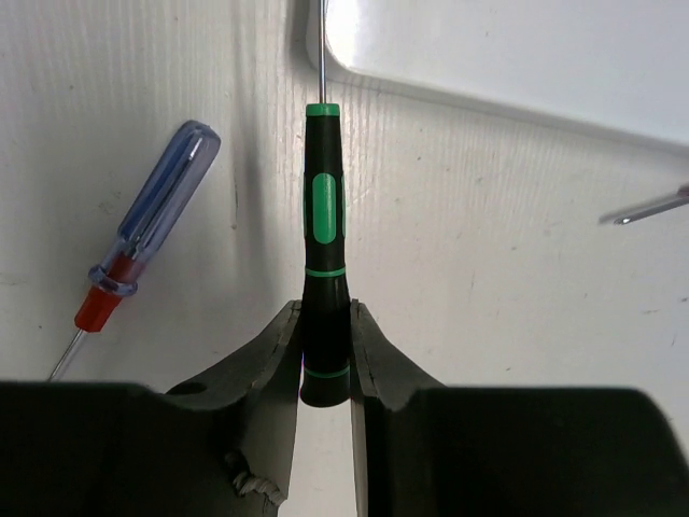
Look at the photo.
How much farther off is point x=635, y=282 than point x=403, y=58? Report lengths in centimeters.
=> About 8.2 centimeters.
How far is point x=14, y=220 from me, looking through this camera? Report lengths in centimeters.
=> About 17.7 centimeters.
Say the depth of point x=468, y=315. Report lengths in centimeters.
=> About 25.1 centimeters.
